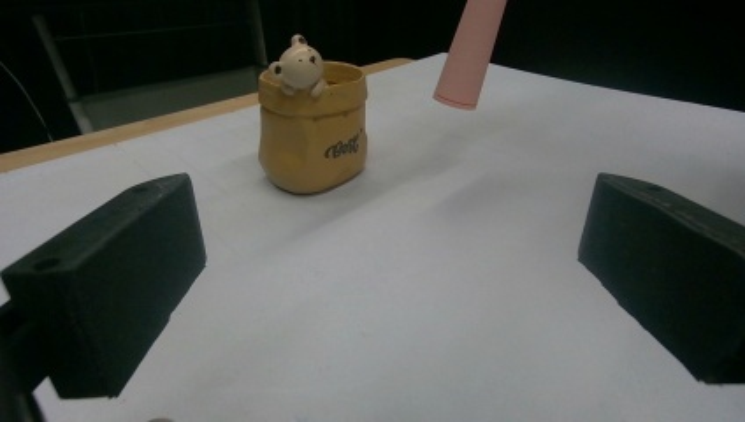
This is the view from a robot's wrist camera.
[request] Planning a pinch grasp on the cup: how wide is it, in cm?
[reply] 7.3 cm.
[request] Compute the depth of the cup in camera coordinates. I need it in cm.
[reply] 25.7 cm.
